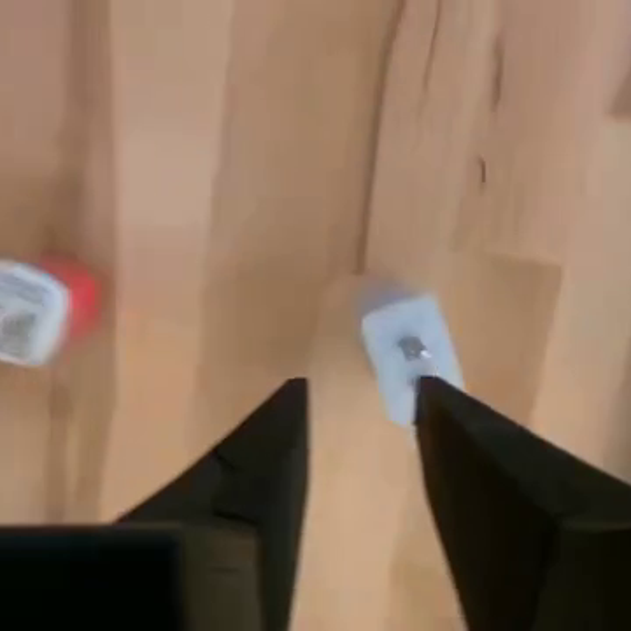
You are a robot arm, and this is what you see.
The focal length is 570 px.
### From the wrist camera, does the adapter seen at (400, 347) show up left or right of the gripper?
right

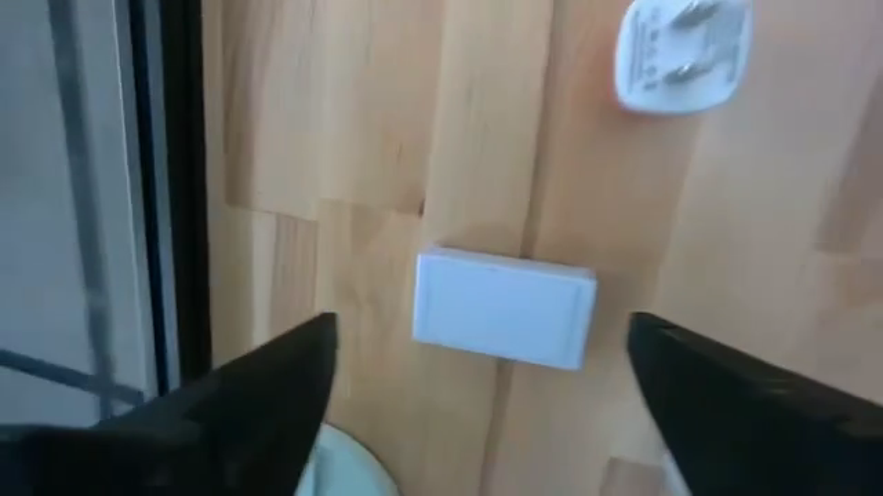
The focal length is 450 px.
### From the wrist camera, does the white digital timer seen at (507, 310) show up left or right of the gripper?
right

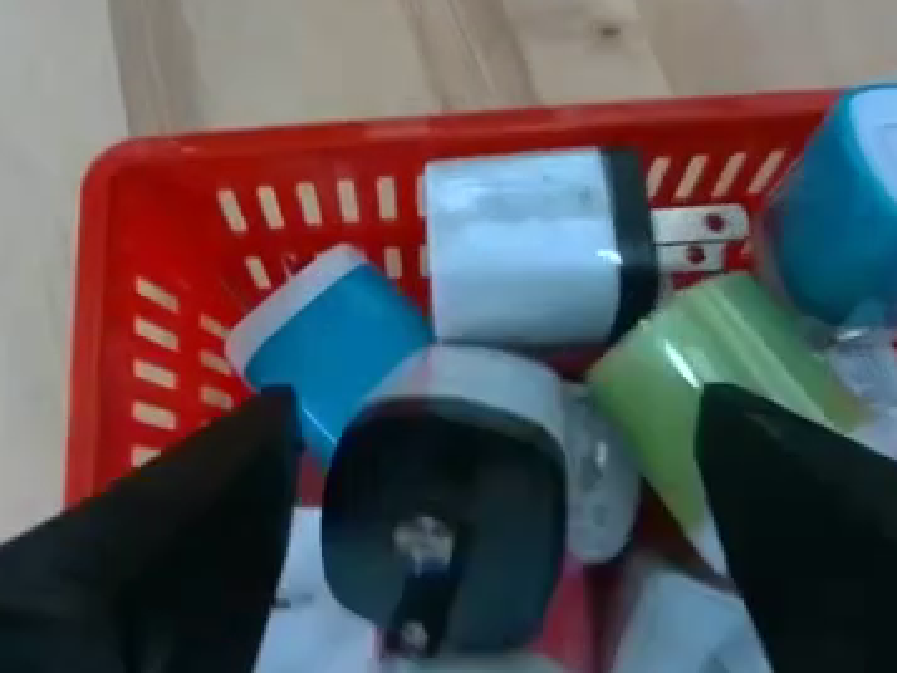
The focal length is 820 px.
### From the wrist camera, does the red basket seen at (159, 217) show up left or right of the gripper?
left

